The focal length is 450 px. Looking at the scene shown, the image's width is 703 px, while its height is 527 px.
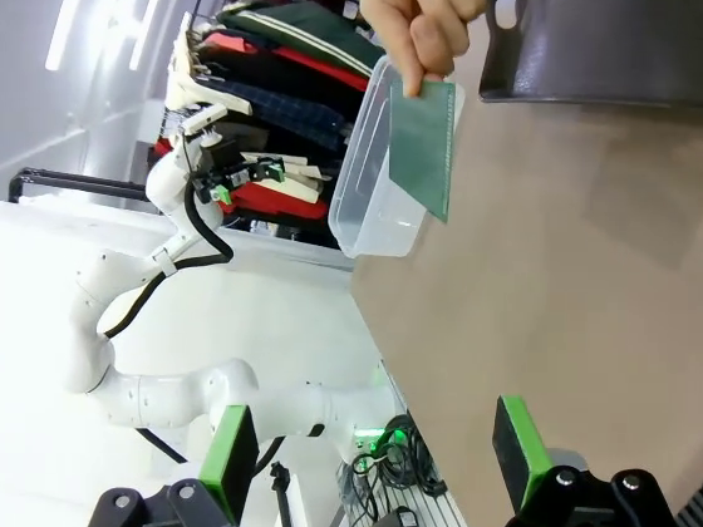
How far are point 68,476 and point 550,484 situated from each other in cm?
286.7

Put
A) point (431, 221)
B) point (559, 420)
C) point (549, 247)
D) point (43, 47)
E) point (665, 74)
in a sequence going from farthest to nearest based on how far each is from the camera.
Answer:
point (43, 47)
point (431, 221)
point (549, 247)
point (559, 420)
point (665, 74)

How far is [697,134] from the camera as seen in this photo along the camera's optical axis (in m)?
0.27

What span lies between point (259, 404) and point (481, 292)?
0.52 meters

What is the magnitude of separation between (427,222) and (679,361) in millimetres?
470

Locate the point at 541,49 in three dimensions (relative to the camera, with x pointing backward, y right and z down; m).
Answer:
(-0.372, 0.178, -0.206)

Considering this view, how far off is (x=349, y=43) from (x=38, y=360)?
78.90 inches

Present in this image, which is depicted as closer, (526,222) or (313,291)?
(526,222)

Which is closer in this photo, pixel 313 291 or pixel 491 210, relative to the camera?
pixel 491 210

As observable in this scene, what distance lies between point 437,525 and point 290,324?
1.37 metres

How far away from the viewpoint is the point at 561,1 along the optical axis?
1.158ft

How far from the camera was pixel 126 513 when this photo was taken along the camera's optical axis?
0.08 m

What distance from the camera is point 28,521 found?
6.268 ft

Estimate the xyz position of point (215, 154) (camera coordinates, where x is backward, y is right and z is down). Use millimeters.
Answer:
(-723, -228, -183)

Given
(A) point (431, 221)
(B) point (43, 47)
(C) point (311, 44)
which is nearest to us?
(A) point (431, 221)

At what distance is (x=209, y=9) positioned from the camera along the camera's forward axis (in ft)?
15.16

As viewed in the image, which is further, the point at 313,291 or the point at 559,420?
the point at 313,291

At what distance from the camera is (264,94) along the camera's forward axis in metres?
1.65

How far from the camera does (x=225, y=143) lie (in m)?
0.73

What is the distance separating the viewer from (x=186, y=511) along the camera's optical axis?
0.280 ft

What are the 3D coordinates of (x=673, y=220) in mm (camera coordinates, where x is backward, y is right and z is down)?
(-286, 247, -36)

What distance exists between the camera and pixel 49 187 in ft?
6.19

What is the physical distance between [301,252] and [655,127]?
6.464ft
